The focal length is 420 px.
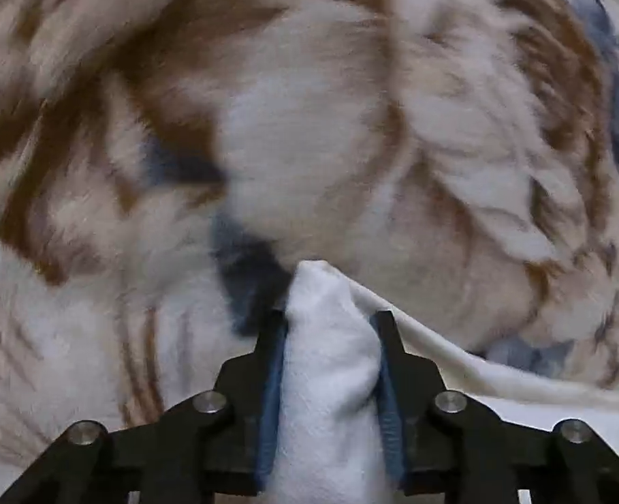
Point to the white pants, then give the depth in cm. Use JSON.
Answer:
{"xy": [329, 397], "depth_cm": 8.9}

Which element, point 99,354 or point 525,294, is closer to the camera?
point 99,354

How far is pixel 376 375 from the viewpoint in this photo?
0.094 metres

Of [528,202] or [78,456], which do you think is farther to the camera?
[528,202]

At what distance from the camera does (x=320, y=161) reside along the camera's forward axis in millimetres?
92

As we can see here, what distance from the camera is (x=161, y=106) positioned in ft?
0.277

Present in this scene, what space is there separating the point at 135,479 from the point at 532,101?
0.144 m

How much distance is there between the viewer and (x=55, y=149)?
0.259ft

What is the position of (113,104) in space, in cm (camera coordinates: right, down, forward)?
(-4.4, -3.2, 8.2)

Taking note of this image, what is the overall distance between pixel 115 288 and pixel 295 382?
4.4cm

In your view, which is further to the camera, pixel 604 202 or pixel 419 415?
pixel 604 202

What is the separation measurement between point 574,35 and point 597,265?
0.283ft

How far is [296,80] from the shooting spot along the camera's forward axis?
8.9 centimetres

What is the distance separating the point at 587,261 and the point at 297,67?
0.360 feet

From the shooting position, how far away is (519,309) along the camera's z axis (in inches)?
4.34

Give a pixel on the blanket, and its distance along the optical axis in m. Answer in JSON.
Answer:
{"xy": [252, 54], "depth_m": 0.088}

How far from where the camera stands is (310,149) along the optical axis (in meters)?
0.092

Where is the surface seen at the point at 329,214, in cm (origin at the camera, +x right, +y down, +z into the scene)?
(0.5, -0.8, 9.5)

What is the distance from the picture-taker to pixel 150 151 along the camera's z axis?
0.084 m
